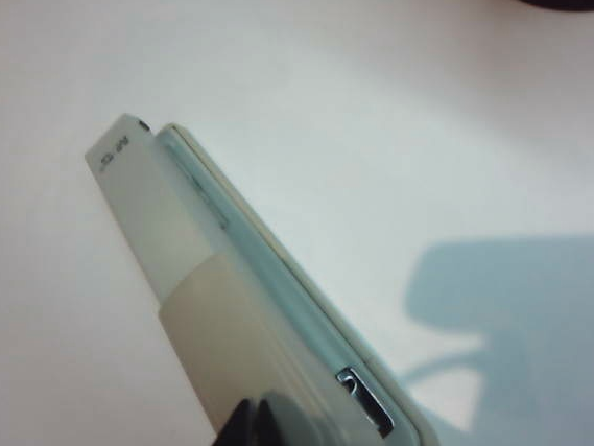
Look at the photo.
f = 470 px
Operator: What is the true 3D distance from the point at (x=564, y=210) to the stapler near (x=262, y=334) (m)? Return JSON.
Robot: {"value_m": 0.091}
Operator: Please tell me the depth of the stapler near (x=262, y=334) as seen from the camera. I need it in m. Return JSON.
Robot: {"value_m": 0.111}
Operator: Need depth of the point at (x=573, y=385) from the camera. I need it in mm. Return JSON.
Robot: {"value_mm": 122}
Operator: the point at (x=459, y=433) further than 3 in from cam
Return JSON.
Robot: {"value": true}
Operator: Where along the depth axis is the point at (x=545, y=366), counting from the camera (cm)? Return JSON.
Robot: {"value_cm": 12.5}
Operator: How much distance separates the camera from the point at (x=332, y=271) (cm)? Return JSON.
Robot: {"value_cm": 15.6}
